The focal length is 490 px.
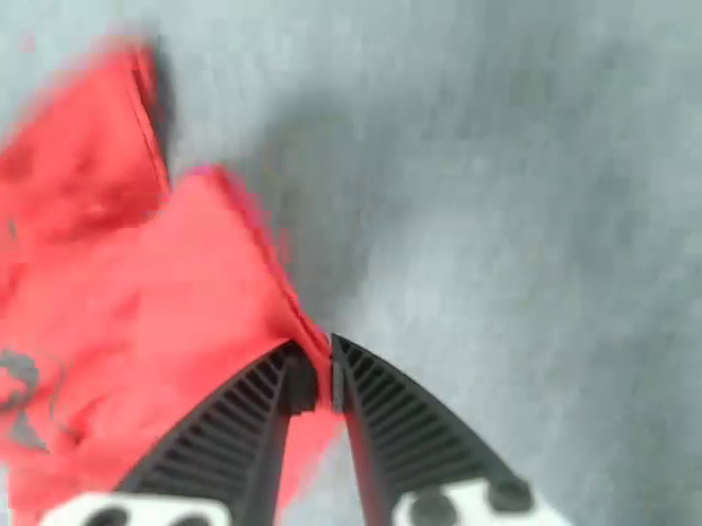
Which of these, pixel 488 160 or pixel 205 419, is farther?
pixel 488 160

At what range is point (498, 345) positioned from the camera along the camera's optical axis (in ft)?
0.796

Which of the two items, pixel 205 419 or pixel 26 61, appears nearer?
pixel 205 419

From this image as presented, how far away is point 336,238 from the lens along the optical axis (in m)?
0.243

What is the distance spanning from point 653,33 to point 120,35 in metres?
0.243

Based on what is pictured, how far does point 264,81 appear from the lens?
23.5cm

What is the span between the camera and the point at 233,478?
0.275 ft

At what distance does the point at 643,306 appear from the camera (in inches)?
9.14

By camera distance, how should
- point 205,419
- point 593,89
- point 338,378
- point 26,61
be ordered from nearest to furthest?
point 205,419, point 338,378, point 593,89, point 26,61

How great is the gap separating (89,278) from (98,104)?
0.264 feet

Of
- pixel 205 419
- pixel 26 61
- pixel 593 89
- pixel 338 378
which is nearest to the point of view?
pixel 205 419

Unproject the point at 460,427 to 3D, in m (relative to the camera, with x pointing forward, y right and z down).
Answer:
(0.093, 0.021, 0.031)

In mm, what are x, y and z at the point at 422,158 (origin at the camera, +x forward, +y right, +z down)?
(233, 35, -50)

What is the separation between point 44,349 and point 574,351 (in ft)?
0.815

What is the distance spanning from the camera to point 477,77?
0.224 metres

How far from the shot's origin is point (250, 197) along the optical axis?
24.6 cm

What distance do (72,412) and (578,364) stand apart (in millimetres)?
239

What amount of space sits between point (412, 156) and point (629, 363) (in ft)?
0.467

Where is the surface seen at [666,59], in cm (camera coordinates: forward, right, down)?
(21.5, 13.8, -8.9)

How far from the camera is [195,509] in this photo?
0.241 ft

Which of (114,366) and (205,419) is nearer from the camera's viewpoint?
(205,419)

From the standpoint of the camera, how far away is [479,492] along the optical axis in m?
0.076

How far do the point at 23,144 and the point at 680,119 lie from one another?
292mm
